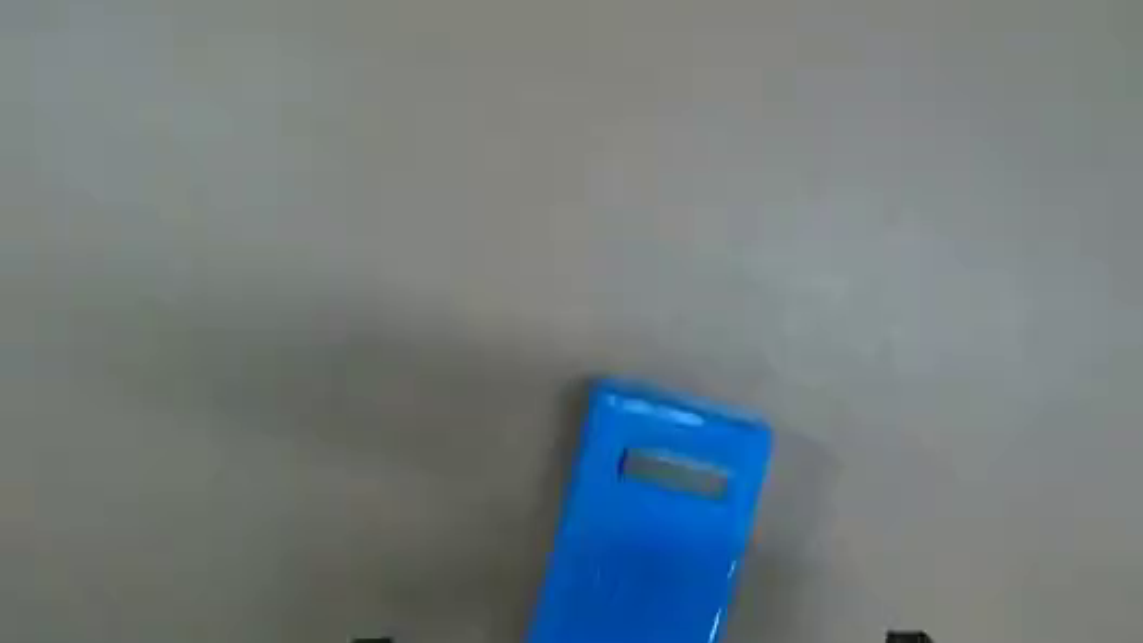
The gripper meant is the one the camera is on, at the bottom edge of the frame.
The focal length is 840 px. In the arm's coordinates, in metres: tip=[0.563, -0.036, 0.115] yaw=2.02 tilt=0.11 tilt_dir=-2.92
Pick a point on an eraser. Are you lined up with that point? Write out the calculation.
Eraser: pixel (644, 583)
Spot straight below the gripper: (658, 544)
Offset right in the image ≈ -0.004 m
Offset up in the image ≈ -0.011 m
Image right, in the arm's axes = (cos(yaw), sin(yaw)) = (cos(2.02), sin(2.02)) = (-0.434, 0.901)
Image up, in the arm's axes = (-sin(yaw), cos(yaw)) = (-0.901, -0.434)
Move = offset right * image right + offset up * image up = -0.004 * (-0.434, 0.901) + (-0.011) * (-0.901, -0.434) = (0.012, 0.001) m
Goal = tip + move = (0.563, -0.036) + (0.012, 0.001) = (0.575, -0.035) m
Length of the move = sqrt(0.012^2 + 0.001^2) = 0.012 m
Lined up (within 0.02 m)? 0.012 < 0.02, so yes
